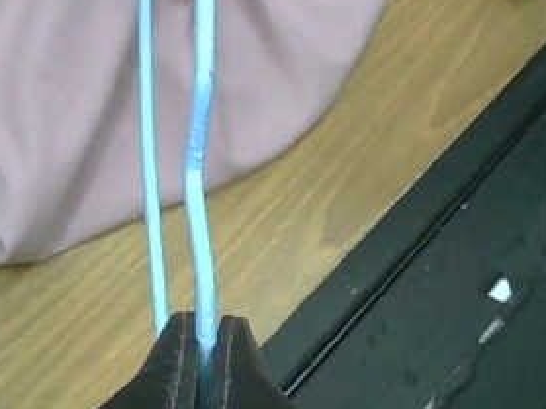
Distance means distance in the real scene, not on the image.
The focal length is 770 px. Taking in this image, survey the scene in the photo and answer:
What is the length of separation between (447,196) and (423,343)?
0.09 m

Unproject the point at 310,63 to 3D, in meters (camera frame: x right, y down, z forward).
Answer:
(0.021, -0.081, 0.445)

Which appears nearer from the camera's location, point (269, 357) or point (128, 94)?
point (128, 94)

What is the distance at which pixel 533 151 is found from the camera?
19.83 inches

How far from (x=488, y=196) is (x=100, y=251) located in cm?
24.2

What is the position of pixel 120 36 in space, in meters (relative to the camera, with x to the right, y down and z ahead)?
(-0.077, -0.084, 0.386)

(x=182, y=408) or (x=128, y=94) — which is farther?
(x=128, y=94)

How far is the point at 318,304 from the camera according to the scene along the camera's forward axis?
1.409 ft

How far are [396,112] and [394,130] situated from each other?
1.2 centimetres

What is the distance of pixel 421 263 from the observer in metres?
0.46

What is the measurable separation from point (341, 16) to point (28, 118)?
7.73 inches

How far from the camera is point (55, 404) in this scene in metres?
0.37

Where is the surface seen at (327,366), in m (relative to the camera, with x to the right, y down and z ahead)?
(0.030, 0.090, 0.422)

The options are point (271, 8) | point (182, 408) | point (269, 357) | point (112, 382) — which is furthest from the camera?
point (271, 8)

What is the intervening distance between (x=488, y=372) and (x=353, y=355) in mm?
85

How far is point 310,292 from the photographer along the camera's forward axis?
42.9cm

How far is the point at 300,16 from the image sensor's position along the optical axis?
454mm

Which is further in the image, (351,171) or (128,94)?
(351,171)

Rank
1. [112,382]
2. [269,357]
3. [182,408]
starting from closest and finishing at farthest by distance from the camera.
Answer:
[182,408] < [112,382] < [269,357]

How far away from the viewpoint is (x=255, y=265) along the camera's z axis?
0.42 m

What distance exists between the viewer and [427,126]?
18.93 inches

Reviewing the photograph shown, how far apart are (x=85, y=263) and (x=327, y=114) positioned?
168 mm

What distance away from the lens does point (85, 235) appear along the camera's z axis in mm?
388
